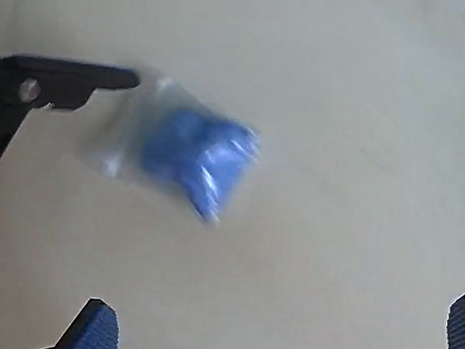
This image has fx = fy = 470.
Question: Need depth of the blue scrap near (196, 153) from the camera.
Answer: That's 0.178 m.

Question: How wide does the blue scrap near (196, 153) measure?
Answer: Best guess: 0.042 m.

